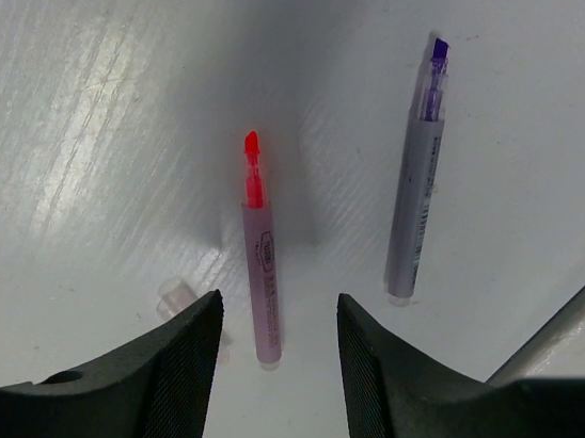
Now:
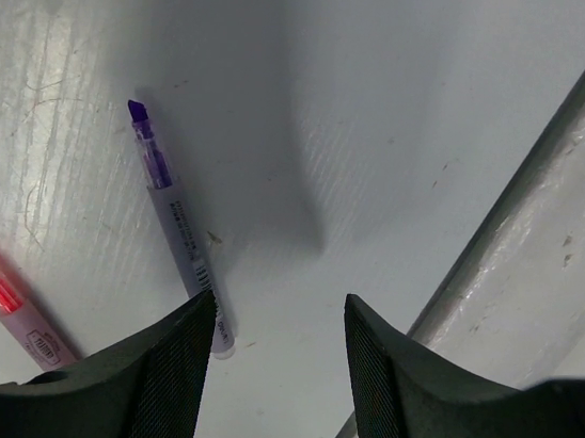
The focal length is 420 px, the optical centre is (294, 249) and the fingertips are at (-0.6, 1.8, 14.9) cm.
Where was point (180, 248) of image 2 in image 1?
[423, 182]
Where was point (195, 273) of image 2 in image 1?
[422, 210]
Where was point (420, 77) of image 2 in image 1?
out of view
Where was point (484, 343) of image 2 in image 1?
out of view
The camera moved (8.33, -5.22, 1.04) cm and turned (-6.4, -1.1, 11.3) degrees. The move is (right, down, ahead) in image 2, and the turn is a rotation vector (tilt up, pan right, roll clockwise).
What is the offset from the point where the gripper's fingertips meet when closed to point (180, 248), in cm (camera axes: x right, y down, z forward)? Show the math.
In image 1: (423, 182)
Lens distortion: small
Without the rotation = (423, 182) rotated by (6.4, 1.1, -11.3) degrees = (415, 107)
Parallax in x = 415 - 180 = 235 px
Pixels from centre = 415 - 294 = 121 px
Depth = (focal length * move right - pixels from centre * move ahead) / parallax = (420 * 8.33 - 121 * 1.04) / 235 = (3498.6 - 125.84) / 235 = 3372.76 / 235 = 14.4 cm
Right of the camera = (x - centre x) * depth / focal length = (180 - 294) * 14.4 / 420 = -3.9 cm
Down from the camera = (y - centre y) * depth / focal length = (248 - 249) * 14.4 / 420 = 0.0 cm
Offset = (right, down, depth) - fingertips = (-3.9, 0.0, 14.4) - (-0.6, 1.8, 14.9) = (-3.3, -1.8, -0.5) cm
Between the fingers? maybe
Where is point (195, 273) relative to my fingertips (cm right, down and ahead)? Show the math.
In image 1: (422, 210)
Lens distortion: small
Without the rotation = (422, 210) rotated by (6.4, 1.1, -11.3) degrees = (418, 136)
Parallax in x = 418 - 195 = 223 px
Pixels from centre = 418 - 294 = 124 px
Depth = (focal length * move right - pixels from centre * move ahead) / parallax = (420 * 8.33 - 124 * 1.04) / 223 = (3498.6 - 128.96) / 223 = 3369.64 / 223 = 15.1 cm
Right of the camera = (x - centre x) * depth / focal length = (195 - 294) * 15.1 / 420 = -3.6 cm
Down from the camera = (y - centre y) * depth / focal length = (273 - 249) * 15.1 / 420 = 0.9 cm
Offset = (right, down, depth) - fingertips = (-3.6, 0.9, 15.1) - (-0.6, 1.8, 14.9) = (-3.0, -0.9, 0.2) cm
Between the fingers? maybe
